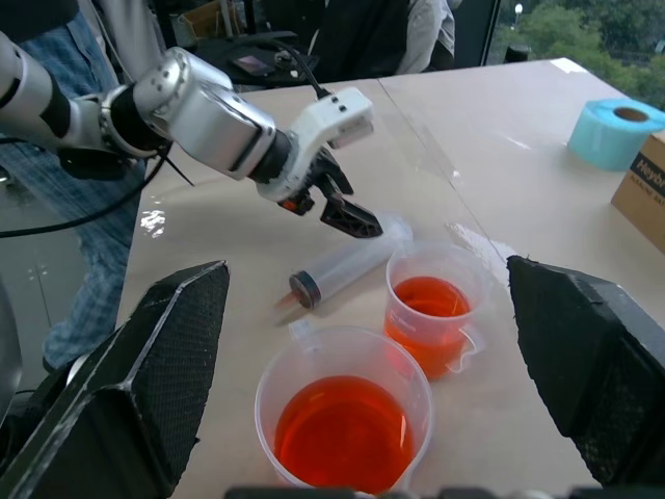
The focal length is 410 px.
sensor-to-point (243,119) distance:
12.2 inches
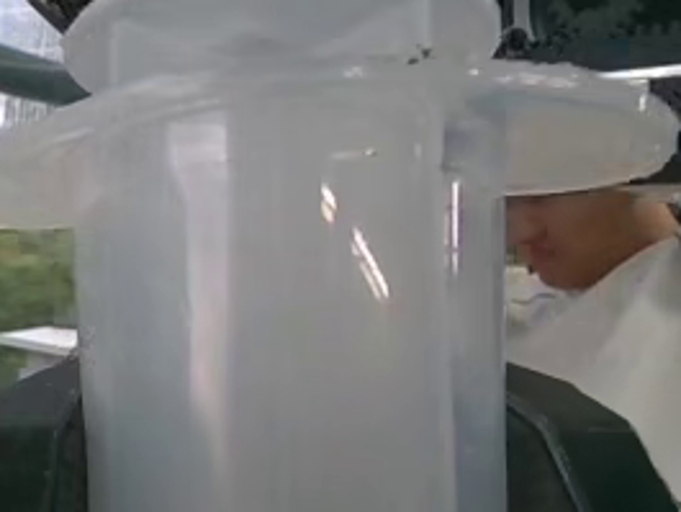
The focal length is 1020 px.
sensor-to-point (124,73) distance:
3.4 inches
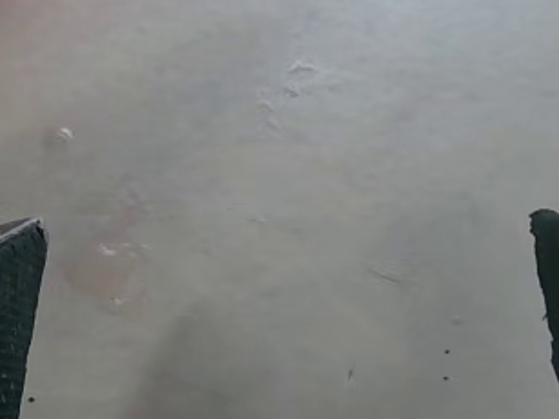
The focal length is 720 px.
sensor-to-point (109,144) distance:
5.8 inches
